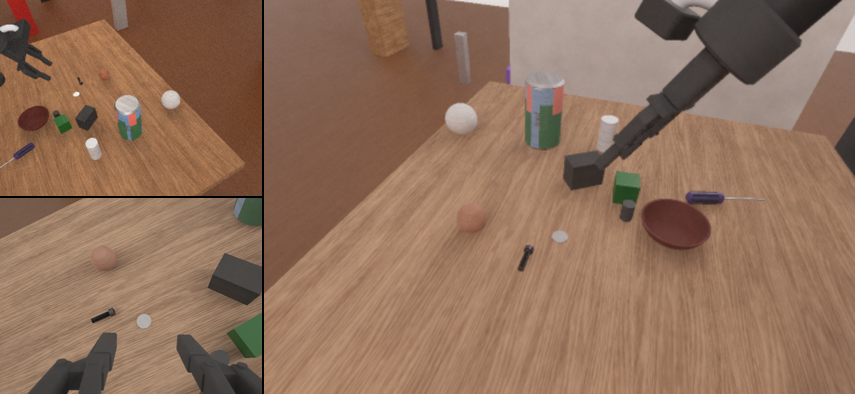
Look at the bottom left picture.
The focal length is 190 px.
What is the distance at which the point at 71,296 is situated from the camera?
0.31 m

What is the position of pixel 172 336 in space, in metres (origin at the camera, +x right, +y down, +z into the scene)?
(0.057, 0.057, 0.252)

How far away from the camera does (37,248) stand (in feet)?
1.21

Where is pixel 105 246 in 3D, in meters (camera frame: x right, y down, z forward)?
(-0.039, -0.076, 0.288)

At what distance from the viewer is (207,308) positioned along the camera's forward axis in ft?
0.83

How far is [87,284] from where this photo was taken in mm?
313

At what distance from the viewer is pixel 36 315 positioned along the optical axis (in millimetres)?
317

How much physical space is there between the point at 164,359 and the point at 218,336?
7.8 centimetres

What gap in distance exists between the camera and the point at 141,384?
0.24 m

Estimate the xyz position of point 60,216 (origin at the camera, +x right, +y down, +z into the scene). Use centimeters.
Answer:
(-14.3, -16.2, 38.3)

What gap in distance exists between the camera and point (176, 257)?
290 millimetres

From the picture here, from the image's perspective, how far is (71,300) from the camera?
31.1 centimetres

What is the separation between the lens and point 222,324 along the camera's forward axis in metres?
0.24

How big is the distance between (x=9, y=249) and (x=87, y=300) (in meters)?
0.21
